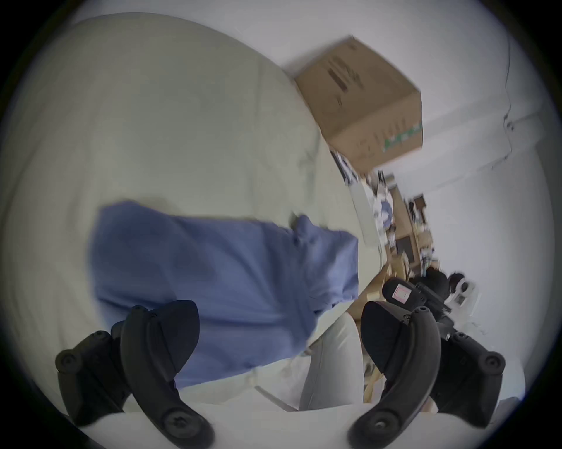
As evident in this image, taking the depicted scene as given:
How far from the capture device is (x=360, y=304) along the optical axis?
1.09 metres

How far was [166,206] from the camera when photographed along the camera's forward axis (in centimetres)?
14.7

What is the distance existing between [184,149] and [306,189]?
0.26 m

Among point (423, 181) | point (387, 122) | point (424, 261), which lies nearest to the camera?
point (387, 122)

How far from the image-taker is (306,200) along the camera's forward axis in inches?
13.92

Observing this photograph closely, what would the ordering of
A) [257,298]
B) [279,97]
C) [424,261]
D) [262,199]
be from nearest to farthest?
1. [257,298]
2. [262,199]
3. [279,97]
4. [424,261]

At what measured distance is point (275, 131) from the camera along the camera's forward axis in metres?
0.35

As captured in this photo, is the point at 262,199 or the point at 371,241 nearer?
the point at 262,199

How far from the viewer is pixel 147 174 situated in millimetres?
137

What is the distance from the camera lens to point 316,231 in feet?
1.00

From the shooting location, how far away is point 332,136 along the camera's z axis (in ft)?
2.13

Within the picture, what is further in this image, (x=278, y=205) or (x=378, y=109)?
(x=378, y=109)

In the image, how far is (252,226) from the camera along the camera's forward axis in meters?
0.22

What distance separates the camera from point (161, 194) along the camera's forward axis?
0.15m

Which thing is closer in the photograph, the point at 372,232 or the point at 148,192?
the point at 148,192

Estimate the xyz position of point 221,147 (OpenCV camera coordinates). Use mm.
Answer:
(-90, -117, 224)

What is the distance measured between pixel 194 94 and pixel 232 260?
0.29 metres

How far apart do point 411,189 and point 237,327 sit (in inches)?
121.95

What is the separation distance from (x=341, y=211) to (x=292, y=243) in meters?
0.30

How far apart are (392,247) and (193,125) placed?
1.54 m

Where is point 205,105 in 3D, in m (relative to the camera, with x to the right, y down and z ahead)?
(-0.131, -0.207, 0.220)

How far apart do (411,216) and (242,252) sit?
8.028ft

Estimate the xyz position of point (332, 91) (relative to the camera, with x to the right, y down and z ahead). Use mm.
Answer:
(255, -662, 625)
